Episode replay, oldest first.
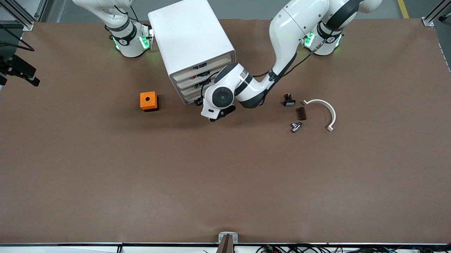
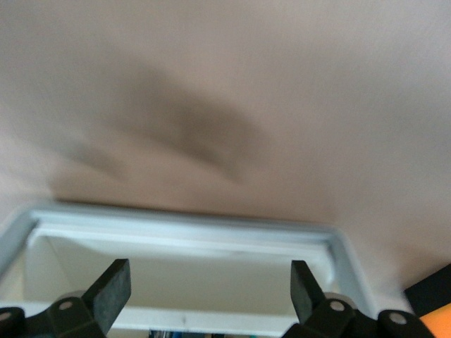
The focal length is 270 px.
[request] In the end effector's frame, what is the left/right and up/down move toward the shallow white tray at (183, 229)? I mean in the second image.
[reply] 2.8 cm to the left and 0.6 cm up should do it.
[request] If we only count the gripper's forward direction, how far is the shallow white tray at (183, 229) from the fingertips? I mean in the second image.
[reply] Approx. 7.3 cm.
